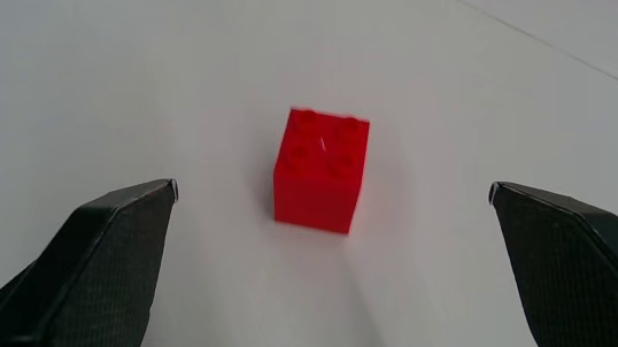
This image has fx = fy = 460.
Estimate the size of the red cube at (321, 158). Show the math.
True span ≈ 4.4 cm
Opposite edges: (308, 225), (330, 115)
Apparent span = √((330 − 308)² + (225 − 115)²) = 112 px
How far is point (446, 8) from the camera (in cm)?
27.8
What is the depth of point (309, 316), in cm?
16.2
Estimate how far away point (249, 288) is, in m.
0.166
